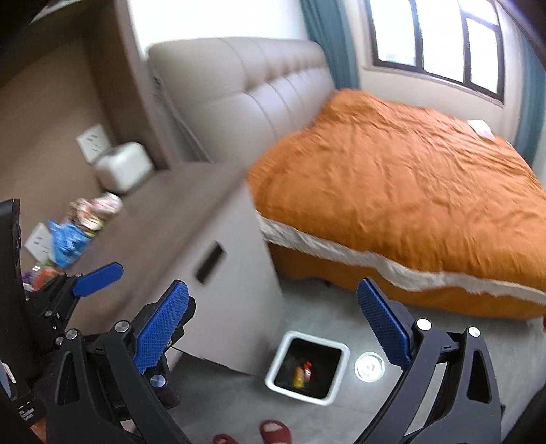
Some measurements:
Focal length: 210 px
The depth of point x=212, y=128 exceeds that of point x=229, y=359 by 10.7 centimetres.
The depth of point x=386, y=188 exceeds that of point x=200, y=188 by 30.8 centimetres.
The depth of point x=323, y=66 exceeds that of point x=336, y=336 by 57.5 centimetres.
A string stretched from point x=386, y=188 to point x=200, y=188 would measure 62.3 centimetres.
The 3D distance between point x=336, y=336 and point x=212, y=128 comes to 96.3 centimetres.
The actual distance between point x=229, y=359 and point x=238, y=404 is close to 43.8 centimetres.
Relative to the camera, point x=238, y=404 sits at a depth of 65.4 centimetres.
